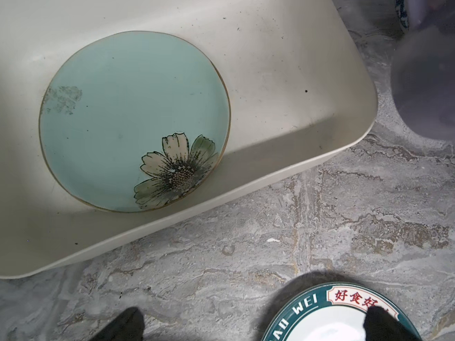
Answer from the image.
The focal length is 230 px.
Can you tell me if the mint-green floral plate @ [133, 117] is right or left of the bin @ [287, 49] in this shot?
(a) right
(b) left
(b)

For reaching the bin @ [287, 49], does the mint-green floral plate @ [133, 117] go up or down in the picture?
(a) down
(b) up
(b)

